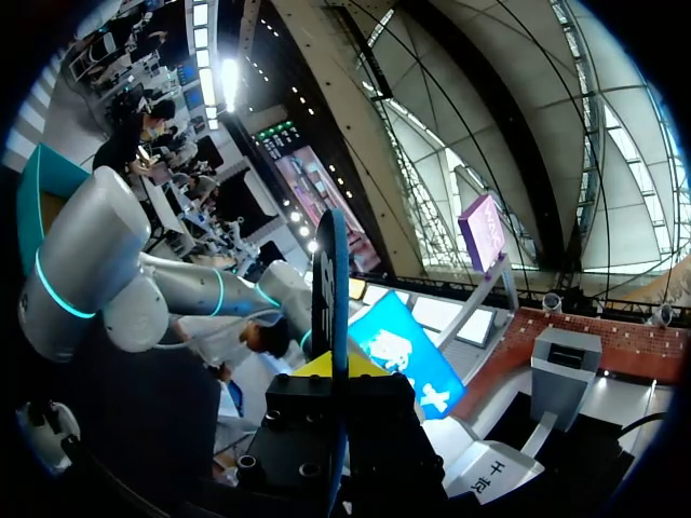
* **the spot at pixel column 163, row 231 depth (from camera):** 1.75 meters
* **depth reading for the spot at pixel column 435, row 95:** 3.13 meters
* **farthest of the spot at pixel column 497, row 411 and the spot at pixel column 412, row 96:** The spot at pixel column 412, row 96
* **farther from viewpoint the spot at pixel column 308, row 168 vs the spot at pixel column 191, row 242:** The spot at pixel column 308, row 168
* **true distance the spot at pixel column 191, row 242 to the spot at pixel column 308, row 168:** 4.67 meters
* **the spot at pixel column 191, row 157 depth estimate:** 3.55 meters
* **the spot at pixel column 163, row 231 to the spot at pixel column 191, row 157 dist:** 2.92 meters
